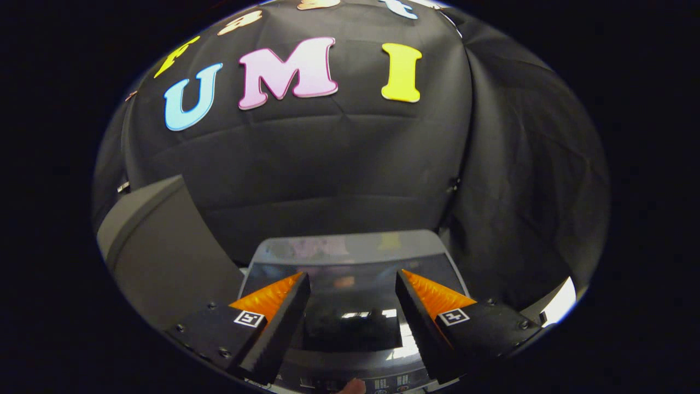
Q: distance camera the black cloth wall located at 339,181
[A] 30.7 centimetres
[B] 45.6 centimetres
[C] 67.9 centimetres
A: C
Q: Is the point at 481,266 more distant from the camera than 35 centimetres?
[A] No
[B] Yes
A: B
Q: Compute the depth of the point at 350,110 in camera coordinates.
[A] 53.7 centimetres
[B] 90.4 centimetres
[C] 152.4 centimetres
A: A
Q: Let me know the depth of the point at 313,160.
[A] 61.9 centimetres
[B] 31.5 centimetres
A: A
Q: Depth-wise, the point at 436,215 or the point at 270,127: which comes first?
[A] the point at 436,215
[B] the point at 270,127
A: B
Q: I need the actual distance from the black cloth wall located at 339,181 to the point at 481,266, not the on-screen one.
[A] 83.3 centimetres
[B] 208.8 centimetres
[C] 52.6 centimetres
[D] 131.9 centimetres
A: A
Q: Looking at this photo, what's the depth of the point at 467,261?
[A] 76.2 centimetres
[B] 129.6 centimetres
A: A
